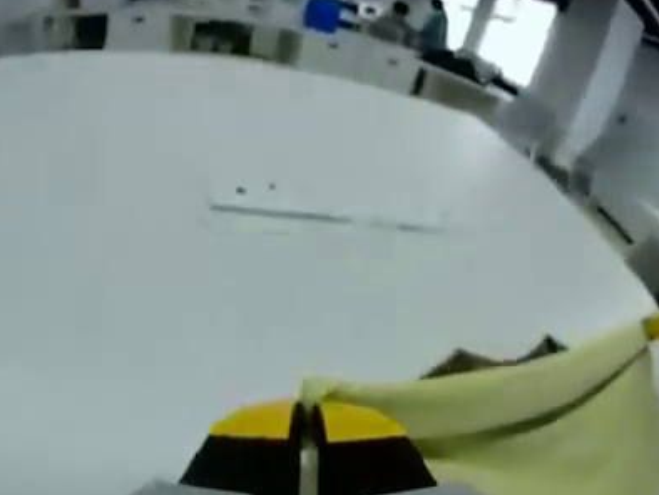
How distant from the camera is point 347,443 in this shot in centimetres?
8.3

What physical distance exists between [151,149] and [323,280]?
237 mm

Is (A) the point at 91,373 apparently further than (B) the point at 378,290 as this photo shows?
No

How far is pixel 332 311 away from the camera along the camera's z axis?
0.770 feet

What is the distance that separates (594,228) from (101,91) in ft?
3.111

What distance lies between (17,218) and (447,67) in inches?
102.92

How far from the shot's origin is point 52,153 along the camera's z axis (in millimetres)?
283

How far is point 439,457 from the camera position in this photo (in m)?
0.154

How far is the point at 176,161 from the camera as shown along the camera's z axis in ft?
1.077

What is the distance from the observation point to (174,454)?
133mm

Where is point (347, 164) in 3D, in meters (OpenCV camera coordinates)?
(0.022, -0.100, 0.423)

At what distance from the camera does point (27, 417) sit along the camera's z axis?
11.2 cm

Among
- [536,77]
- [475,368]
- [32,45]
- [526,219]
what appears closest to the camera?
[475,368]

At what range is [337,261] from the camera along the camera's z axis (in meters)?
0.278

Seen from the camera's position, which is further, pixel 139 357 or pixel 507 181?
pixel 507 181

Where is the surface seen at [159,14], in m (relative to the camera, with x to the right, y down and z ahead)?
(-0.932, -1.337, 1.527)

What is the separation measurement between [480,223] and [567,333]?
0.574 feet

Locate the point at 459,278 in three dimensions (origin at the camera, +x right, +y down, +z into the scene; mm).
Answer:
(118, 28, 308)

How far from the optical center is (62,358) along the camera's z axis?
14.5 centimetres

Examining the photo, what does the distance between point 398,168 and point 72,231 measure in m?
0.390

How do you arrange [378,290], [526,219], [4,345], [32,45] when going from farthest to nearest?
[32,45] → [526,219] → [378,290] → [4,345]

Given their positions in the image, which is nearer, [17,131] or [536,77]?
[17,131]

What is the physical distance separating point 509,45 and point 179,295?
5.570 meters
